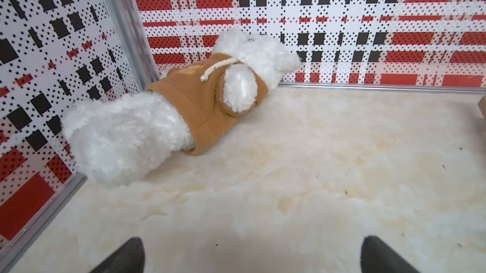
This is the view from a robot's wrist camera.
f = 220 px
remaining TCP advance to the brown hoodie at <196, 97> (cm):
17.5
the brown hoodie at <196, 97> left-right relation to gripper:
left
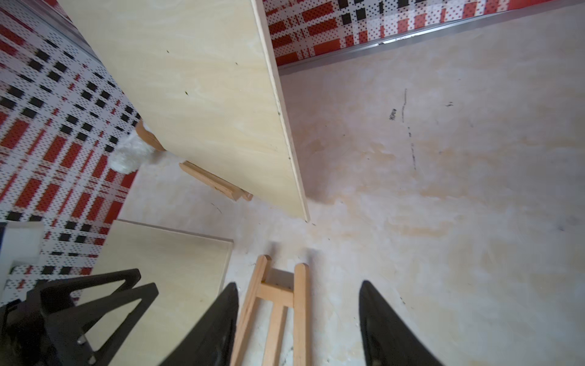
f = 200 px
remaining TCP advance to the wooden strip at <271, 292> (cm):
13.7
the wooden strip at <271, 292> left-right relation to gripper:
left
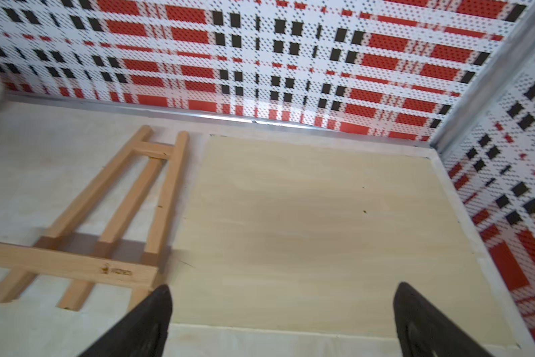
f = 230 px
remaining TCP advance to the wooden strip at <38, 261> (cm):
11.4
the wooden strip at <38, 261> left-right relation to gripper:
left
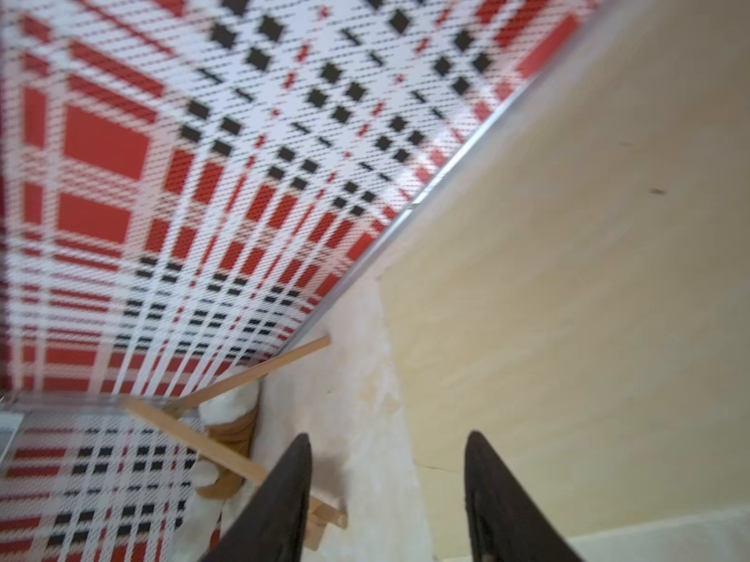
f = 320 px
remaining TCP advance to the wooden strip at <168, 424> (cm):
16.1
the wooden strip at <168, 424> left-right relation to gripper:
left
